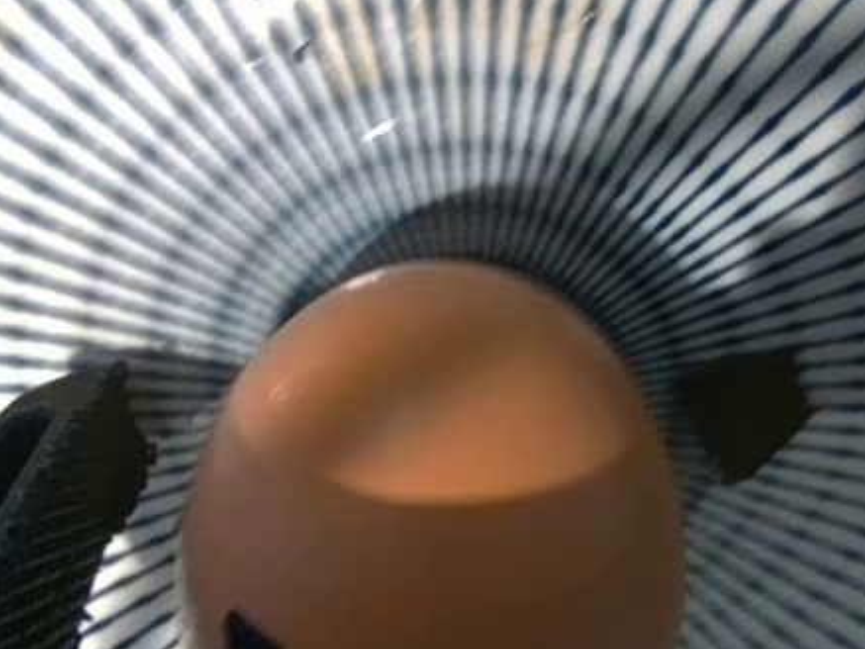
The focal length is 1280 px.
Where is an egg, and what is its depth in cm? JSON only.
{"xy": [434, 580], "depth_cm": 9.6}
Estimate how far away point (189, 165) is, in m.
0.118
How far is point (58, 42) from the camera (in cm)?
11.1
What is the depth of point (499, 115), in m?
0.117
